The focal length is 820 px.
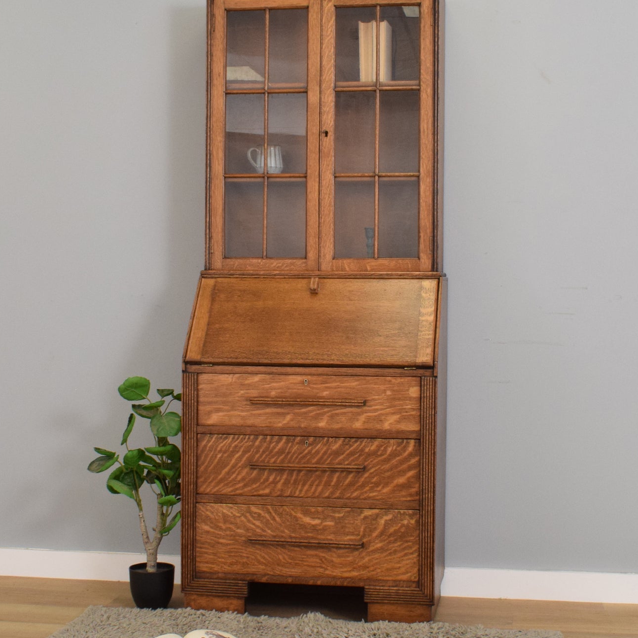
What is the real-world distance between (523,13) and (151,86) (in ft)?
3.89

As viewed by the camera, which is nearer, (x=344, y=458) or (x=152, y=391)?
(x=344, y=458)

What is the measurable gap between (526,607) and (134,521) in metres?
1.24

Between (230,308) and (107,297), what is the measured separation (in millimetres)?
565

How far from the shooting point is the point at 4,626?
2.21 m

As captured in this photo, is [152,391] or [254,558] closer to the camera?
[254,558]

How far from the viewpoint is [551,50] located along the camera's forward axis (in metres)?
2.47

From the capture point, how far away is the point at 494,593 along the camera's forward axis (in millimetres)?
2494

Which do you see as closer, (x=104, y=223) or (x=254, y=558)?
(x=254, y=558)

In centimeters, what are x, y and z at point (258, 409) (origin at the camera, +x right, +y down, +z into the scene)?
(-16, 24, 222)

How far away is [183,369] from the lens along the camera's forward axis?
7.40ft

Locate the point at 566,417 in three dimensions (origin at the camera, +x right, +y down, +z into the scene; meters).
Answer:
(0.75, 0.30, 2.48)

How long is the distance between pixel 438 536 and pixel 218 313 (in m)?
0.87

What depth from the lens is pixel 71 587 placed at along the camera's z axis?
2.56 meters

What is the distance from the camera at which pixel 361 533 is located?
2175 millimetres

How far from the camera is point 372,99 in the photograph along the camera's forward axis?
91.6 inches

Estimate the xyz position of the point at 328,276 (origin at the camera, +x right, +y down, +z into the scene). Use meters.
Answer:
(0.03, -0.12, 2.30)

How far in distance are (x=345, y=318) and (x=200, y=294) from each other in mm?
422

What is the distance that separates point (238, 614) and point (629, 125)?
1798 millimetres

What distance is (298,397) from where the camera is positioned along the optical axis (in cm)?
220

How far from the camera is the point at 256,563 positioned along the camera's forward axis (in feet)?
7.29
